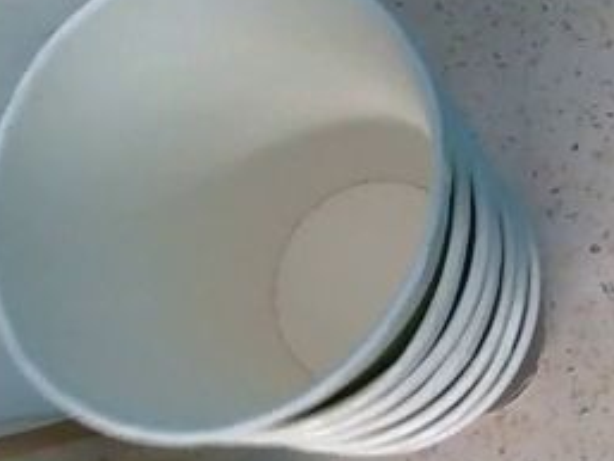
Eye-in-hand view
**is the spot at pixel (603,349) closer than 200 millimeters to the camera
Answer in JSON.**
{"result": false}

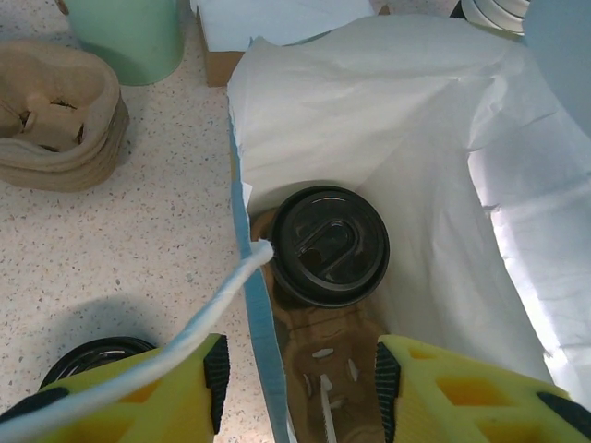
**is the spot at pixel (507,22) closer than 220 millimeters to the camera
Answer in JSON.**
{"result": false}

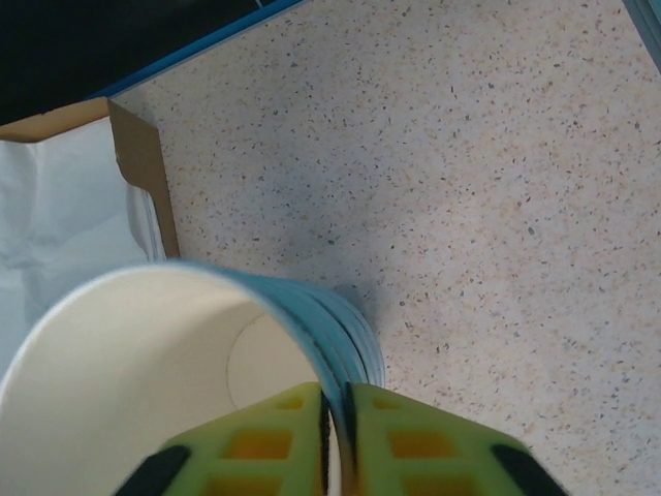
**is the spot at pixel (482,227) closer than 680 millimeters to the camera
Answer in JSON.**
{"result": true}

